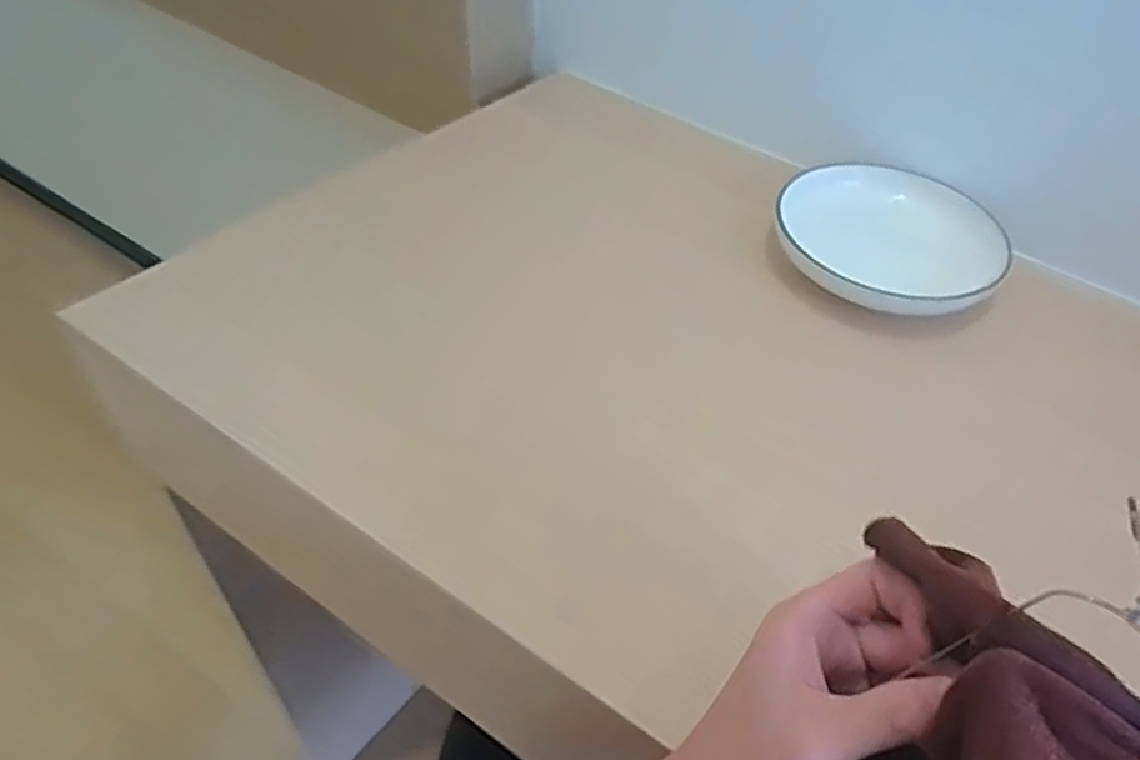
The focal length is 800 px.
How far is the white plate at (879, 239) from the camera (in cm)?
61.8
